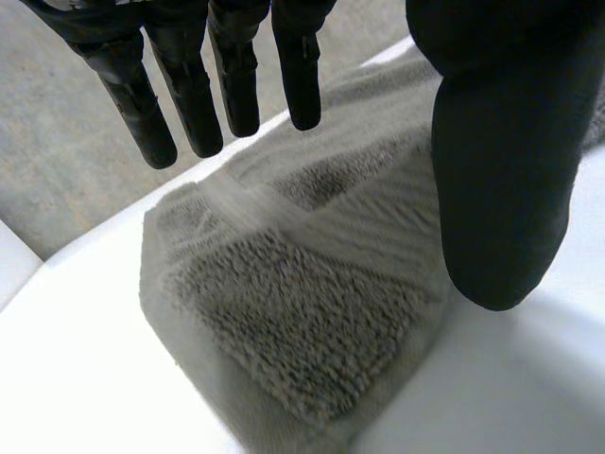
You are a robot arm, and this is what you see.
I'd like the distance from the camera to the point at (12, 120). Use inches. Round it. Number only. Answer: 21
Report the point-to-point distance between the point at (102, 183) and the point at (4, 187). Use inches. Round it. Number only. Answer: 5
Give me the range from the camera to the point at (102, 183). Use inches. Round it. Number only. Answer: 24
How far from the camera would you say the point at (96, 96) is in inches? Round it. Number only. Answer: 22
